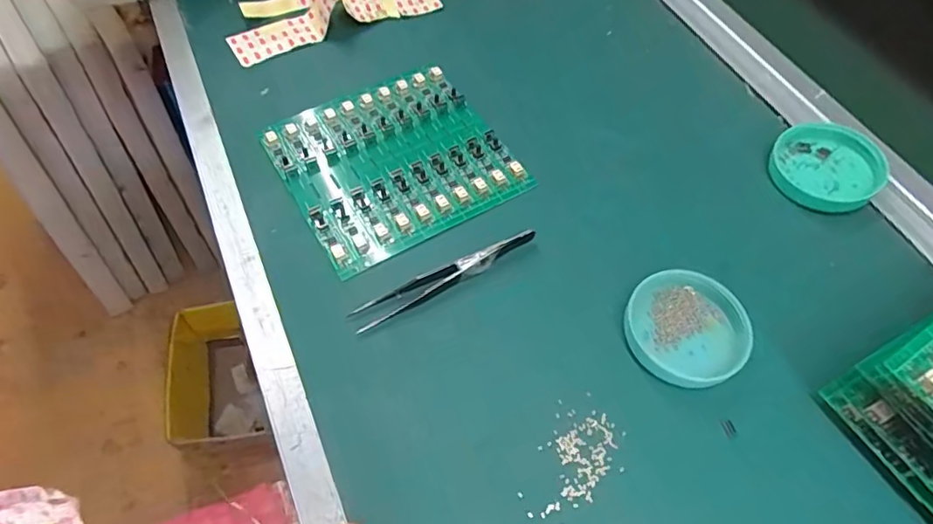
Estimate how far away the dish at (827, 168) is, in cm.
37.2
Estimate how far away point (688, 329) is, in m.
0.299
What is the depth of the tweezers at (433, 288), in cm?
32.1
